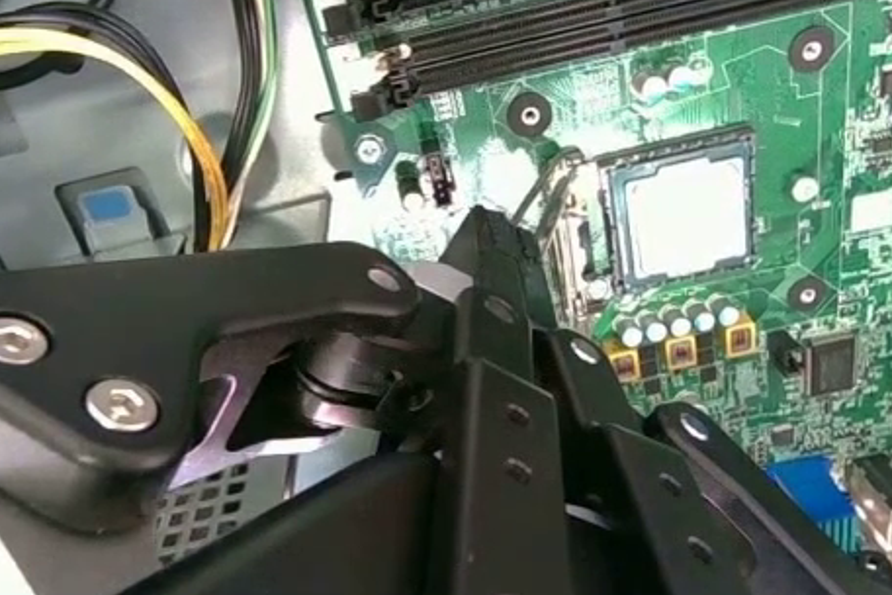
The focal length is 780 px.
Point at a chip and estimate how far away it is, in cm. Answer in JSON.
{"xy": [826, 359], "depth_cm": 25.1}
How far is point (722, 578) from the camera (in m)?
0.082
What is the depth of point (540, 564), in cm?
7.2
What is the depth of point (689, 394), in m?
0.254
